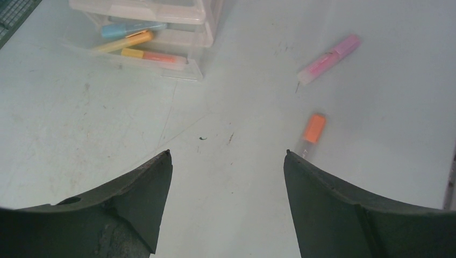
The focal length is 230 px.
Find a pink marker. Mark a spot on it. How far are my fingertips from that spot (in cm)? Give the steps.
Where the fingertips would meet: pixel (227, 155), depth ≈ 14.9 cm
Pink marker: pixel (349, 45), depth ≈ 37.4 cm
Ahead = object depth − fingertip depth = 37.4 − 14.9 = 22.5 cm
Right of the fingertips ≈ 19.5 cm
Down from the fingertips ≈ -15.3 cm
Total distance = √(ahead² + right² + down²) = √(22.5² + 19.5² + (-15.3)²) = 33.5 cm
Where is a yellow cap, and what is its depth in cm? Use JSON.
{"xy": [128, 52], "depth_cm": 39.9}
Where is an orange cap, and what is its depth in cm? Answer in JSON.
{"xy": [317, 121], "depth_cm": 35.4}
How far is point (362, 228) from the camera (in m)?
0.062
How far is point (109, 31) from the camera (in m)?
0.409
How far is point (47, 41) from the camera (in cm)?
45.1
